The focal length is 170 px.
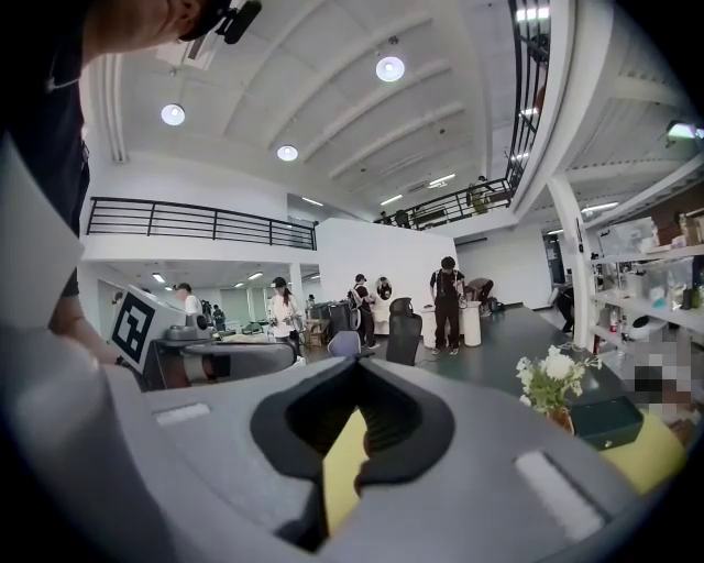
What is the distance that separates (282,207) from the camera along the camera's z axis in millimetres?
4841

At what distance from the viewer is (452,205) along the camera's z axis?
4510mm

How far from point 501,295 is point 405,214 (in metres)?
4.045

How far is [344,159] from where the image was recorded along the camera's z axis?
17.970 ft

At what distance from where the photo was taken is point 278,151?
337.0 centimetres

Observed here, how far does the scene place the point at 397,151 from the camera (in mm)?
5125

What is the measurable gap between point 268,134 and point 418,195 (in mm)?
6599

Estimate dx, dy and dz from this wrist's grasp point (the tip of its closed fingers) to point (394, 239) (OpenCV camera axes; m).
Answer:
(0.880, -0.909, 3.592)

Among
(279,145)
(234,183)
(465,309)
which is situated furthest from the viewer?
(279,145)

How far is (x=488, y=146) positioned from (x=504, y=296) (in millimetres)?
4615

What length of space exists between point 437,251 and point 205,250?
5.024m

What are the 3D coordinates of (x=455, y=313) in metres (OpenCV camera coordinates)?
(1.634, 0.615, 2.455)

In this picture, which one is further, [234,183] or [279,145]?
[279,145]

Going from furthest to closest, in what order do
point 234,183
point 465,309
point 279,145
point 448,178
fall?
point 448,178 → point 279,145 → point 234,183 → point 465,309

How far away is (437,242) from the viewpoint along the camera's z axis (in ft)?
10.402

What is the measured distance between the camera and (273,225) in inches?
177.18

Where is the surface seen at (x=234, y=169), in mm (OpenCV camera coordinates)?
(-3483, -3065, 3658)

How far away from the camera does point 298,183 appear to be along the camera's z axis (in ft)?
17.226

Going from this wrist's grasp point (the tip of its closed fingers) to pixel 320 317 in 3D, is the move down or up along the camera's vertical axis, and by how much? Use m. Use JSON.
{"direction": "down", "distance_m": 0.996}

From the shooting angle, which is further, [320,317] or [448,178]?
[448,178]

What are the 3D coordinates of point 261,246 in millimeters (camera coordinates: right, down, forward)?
(-2488, -778, 3979)

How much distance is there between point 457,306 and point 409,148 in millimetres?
5714

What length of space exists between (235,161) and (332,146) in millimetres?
3124

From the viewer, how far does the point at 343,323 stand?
12.184 ft

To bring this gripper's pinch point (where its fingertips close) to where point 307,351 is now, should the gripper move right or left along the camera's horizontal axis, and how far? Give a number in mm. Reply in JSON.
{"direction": "left", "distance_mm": 1117}

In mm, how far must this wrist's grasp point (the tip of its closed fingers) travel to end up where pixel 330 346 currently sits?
1887

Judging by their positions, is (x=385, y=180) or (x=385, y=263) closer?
(x=385, y=263)
